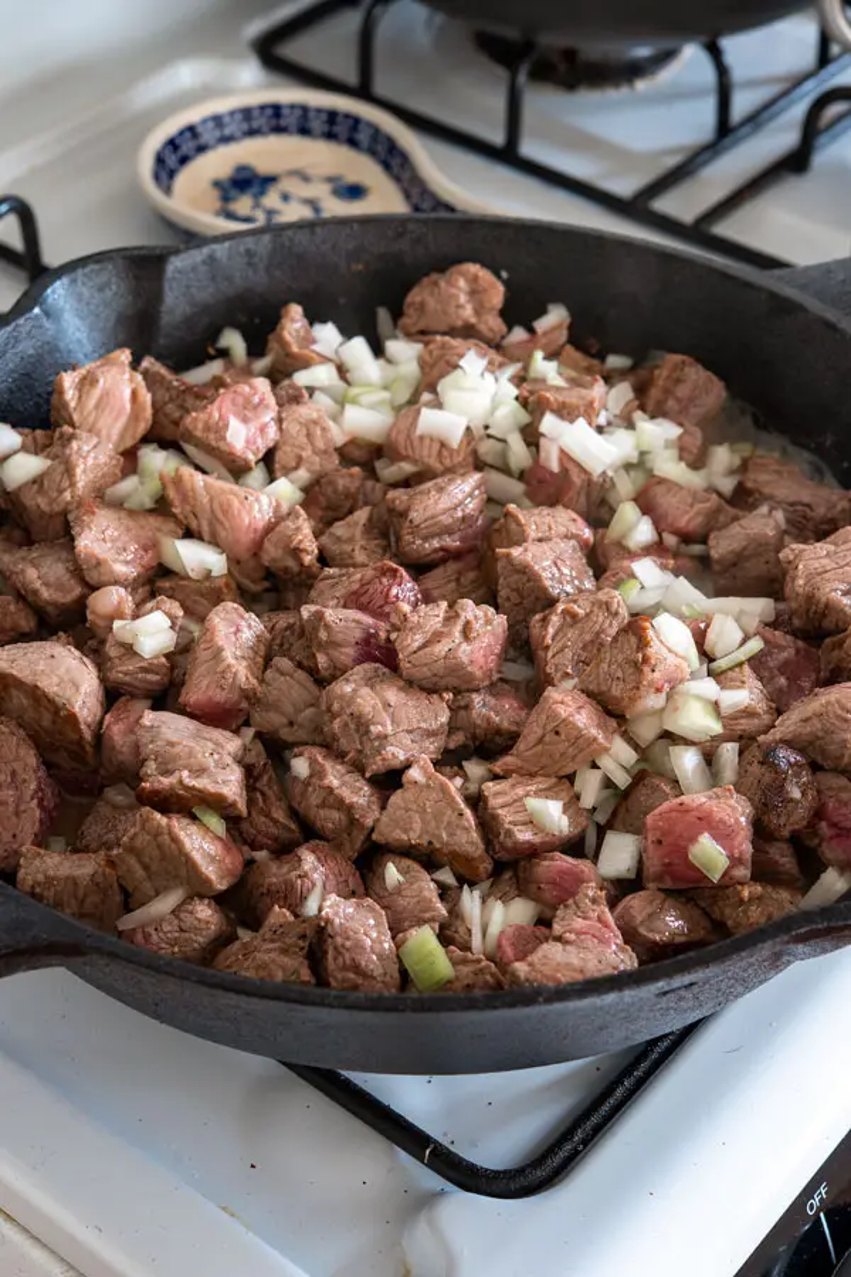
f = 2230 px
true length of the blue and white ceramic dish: 13 cm
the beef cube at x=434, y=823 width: 3 cm
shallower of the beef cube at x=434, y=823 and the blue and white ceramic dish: The beef cube
